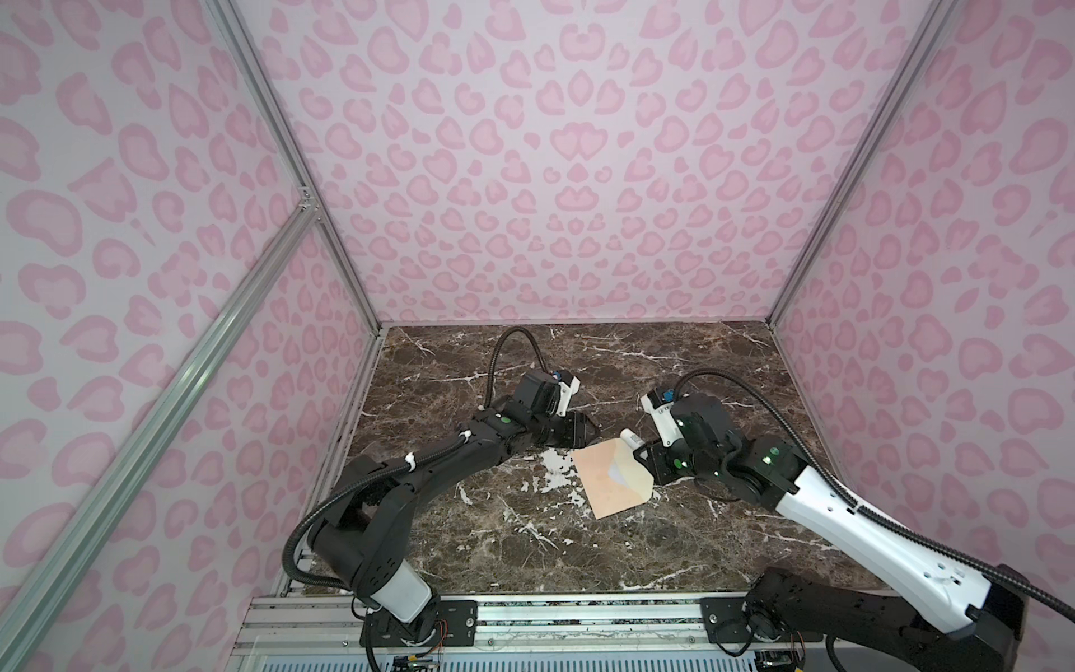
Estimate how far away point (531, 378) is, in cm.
68.1
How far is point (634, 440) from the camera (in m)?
0.762
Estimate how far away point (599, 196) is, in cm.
98.4
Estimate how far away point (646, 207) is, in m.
1.000
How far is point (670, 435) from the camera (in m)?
0.683
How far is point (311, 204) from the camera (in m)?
0.924
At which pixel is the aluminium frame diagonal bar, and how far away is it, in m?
(290, 234), 0.854 m
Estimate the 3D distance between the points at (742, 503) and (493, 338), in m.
0.747
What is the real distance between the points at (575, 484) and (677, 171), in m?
0.732
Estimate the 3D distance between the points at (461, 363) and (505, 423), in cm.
53.1
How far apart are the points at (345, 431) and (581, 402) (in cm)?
59.5
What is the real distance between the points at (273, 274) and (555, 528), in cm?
73.7
